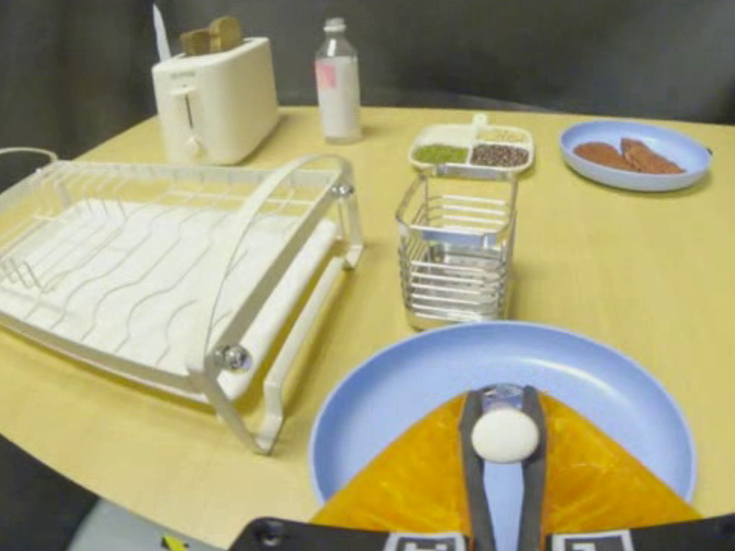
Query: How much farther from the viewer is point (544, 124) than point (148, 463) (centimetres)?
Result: 39.4 centimetres
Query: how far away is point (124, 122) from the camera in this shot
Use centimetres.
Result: 108.8 centimetres
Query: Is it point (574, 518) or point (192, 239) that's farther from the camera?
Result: Point (192, 239)
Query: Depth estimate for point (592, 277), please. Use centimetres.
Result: 40.9 centimetres
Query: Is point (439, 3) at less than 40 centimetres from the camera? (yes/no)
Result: No
